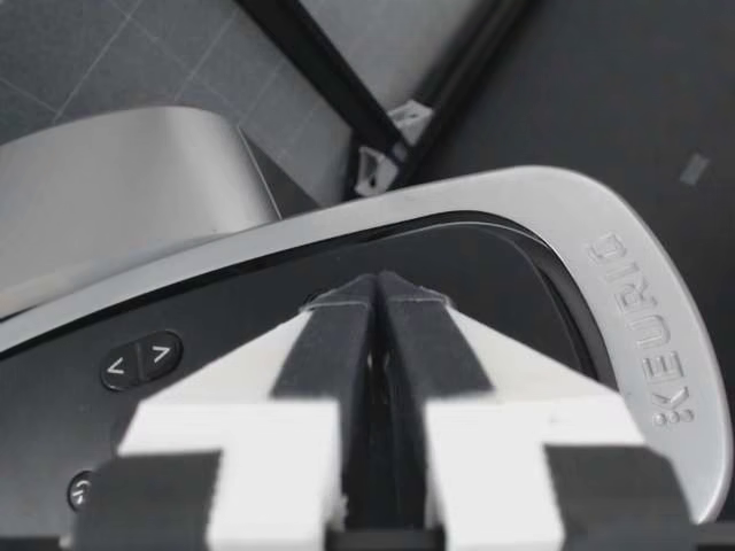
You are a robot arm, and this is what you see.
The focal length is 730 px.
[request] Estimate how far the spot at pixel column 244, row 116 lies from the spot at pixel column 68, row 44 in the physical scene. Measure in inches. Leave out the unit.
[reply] 4.2
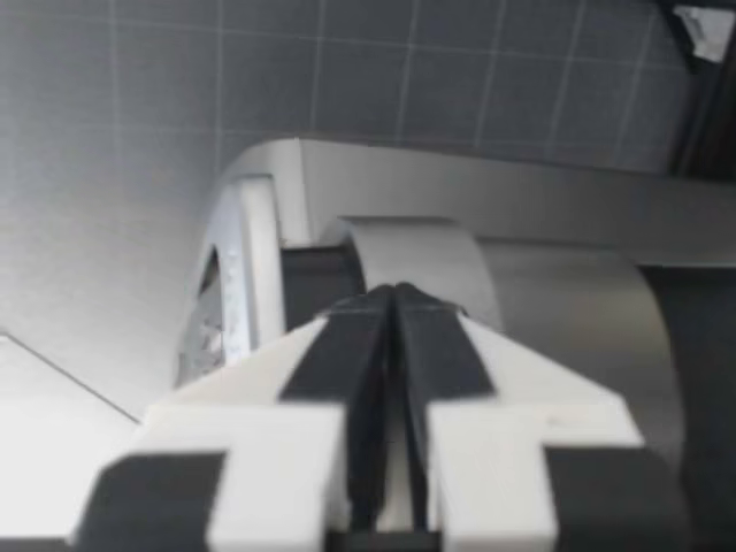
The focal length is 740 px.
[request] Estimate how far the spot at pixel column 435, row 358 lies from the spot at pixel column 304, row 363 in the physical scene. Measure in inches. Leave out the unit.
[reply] 0.6
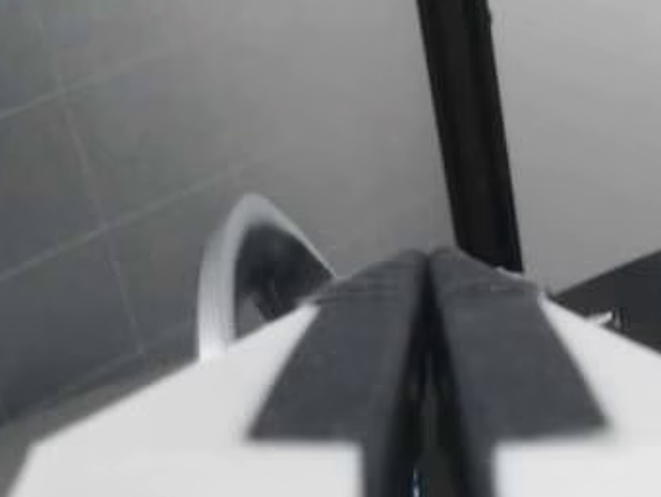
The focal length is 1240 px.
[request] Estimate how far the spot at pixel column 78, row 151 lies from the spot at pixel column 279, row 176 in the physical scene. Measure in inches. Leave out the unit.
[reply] 3.1
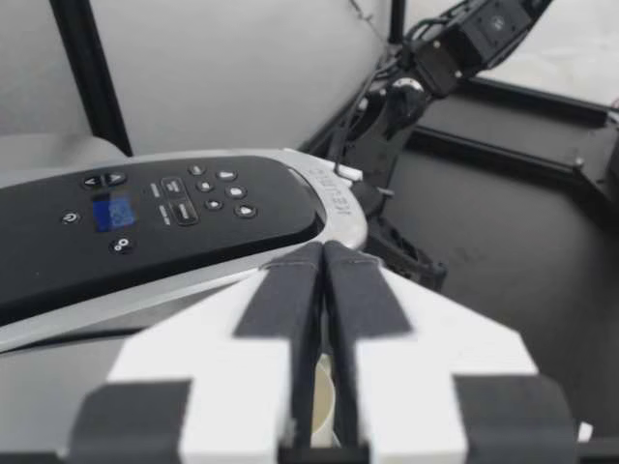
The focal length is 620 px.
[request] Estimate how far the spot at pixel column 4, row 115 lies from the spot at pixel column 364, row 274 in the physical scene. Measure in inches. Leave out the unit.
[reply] 16.0
